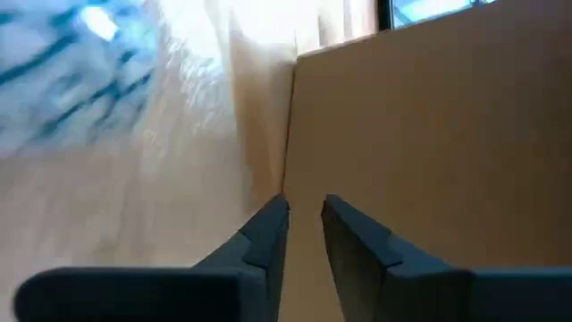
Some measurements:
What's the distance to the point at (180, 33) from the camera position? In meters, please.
It's roughly 0.162 meters from the lens.

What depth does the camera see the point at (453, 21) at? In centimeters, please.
18.0 centimeters.

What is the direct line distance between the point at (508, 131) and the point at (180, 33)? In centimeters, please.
18.6 centimeters or so.

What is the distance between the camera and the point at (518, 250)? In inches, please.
Maybe 5.5 inches.

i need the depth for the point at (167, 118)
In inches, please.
It's about 6.1 inches away.

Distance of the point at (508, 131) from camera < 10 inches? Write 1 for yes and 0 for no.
1

